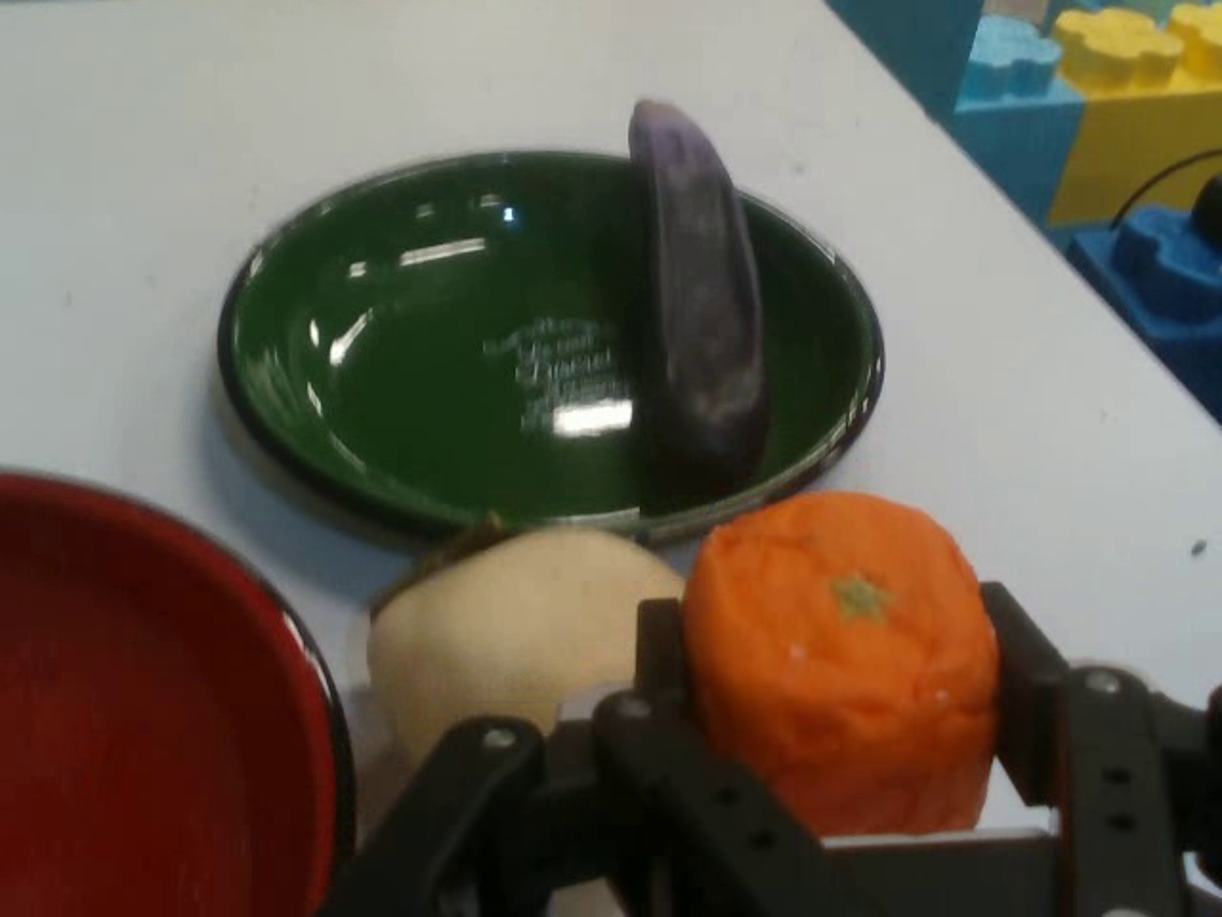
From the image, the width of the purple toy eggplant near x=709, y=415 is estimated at 3.6 centimetres.
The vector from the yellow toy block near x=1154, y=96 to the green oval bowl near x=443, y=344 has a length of 106.7 centimetres.
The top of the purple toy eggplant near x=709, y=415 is 6.1 centimetres above the tabletop.
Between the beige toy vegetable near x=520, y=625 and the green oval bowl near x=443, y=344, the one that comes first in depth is the beige toy vegetable.
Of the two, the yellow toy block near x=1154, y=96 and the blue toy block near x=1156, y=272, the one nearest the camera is the blue toy block.
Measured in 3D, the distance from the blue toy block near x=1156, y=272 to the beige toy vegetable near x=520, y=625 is 83.2 centimetres.
